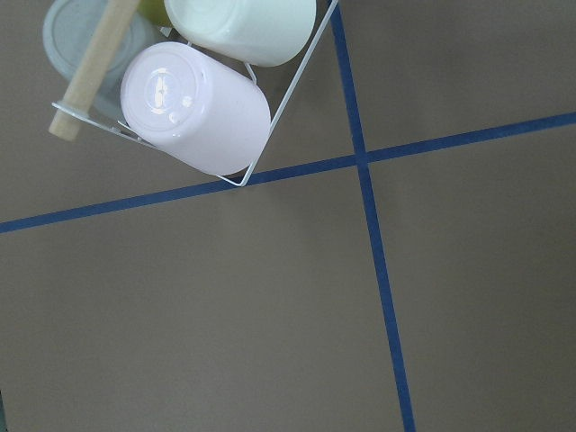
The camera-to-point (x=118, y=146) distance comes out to 404 millimetres.
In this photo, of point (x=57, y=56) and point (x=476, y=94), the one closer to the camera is point (x=57, y=56).
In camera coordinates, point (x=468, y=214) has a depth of 366 millimetres.
